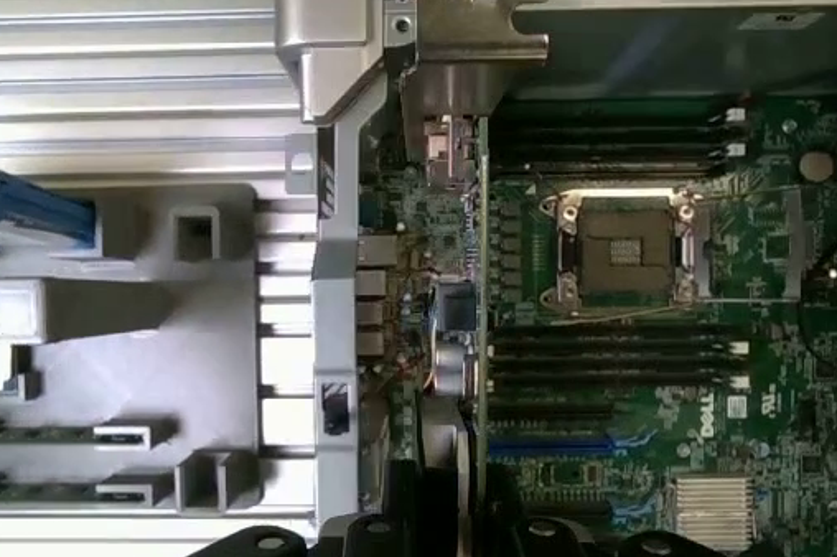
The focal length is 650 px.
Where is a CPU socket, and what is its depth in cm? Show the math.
Location: (633, 244)
Edges: (558, 251), (706, 248)
Size in pixels = √((706 - 558)² + (251 - 248)²) = 148 px
True size ≈ 8.5 cm
Depth = focal length · true size / size in pixels = 650 · 8.5 / 148 = 37.3 cm
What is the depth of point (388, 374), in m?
0.397
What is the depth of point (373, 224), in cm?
39.0
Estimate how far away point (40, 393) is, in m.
0.420
